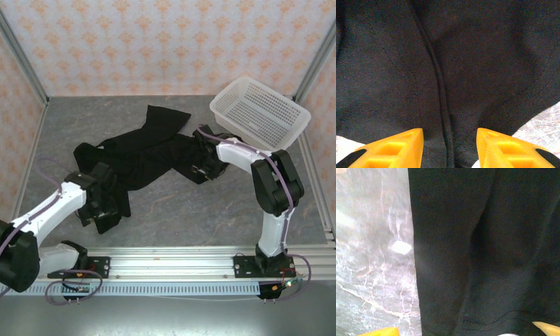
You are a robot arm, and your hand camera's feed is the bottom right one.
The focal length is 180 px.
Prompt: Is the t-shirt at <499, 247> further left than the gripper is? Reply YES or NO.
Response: NO

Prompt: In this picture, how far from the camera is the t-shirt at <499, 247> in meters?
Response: about 0.12 m

